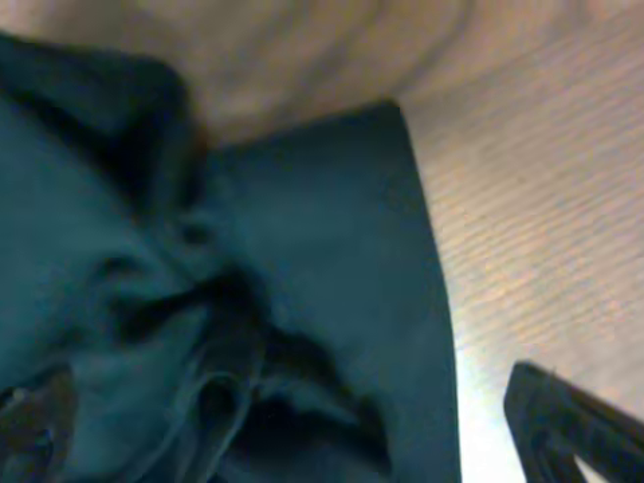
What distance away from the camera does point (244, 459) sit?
0.174 meters

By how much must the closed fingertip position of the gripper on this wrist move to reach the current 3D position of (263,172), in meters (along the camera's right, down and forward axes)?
(-0.013, -0.059, 0.059)

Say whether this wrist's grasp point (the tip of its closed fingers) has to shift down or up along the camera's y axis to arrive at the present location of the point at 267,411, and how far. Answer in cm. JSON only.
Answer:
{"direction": "down", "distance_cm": 3.4}

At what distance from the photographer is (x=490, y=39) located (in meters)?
0.151

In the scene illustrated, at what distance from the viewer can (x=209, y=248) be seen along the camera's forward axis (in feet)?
0.525

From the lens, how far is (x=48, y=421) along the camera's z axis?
8.2cm

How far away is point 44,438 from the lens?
8.1 cm

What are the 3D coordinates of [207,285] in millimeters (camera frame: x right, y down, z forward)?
(-45, 17, 166)

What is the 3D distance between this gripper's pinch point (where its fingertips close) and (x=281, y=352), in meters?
0.077

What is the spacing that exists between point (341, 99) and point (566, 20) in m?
0.079

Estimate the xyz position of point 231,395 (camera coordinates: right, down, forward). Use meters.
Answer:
(-0.036, 0.060, 0.168)

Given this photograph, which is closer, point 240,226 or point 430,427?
point 240,226

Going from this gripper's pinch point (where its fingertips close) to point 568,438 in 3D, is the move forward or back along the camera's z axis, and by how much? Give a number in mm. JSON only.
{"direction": "back", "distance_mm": 17}

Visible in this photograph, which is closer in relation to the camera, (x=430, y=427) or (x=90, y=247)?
(x=90, y=247)

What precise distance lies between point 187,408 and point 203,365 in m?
0.021

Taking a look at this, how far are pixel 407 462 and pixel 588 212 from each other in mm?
122

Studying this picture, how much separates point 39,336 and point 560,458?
177mm

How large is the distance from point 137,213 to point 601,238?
0.169 meters

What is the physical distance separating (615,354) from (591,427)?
129 mm

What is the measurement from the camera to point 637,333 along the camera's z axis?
0.177m

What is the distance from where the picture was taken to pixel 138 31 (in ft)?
0.478

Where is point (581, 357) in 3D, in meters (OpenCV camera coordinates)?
(0.102, 0.046, 0.179)

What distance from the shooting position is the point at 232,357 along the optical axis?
165mm

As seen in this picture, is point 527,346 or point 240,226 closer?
point 240,226

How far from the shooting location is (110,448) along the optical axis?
0.176 m
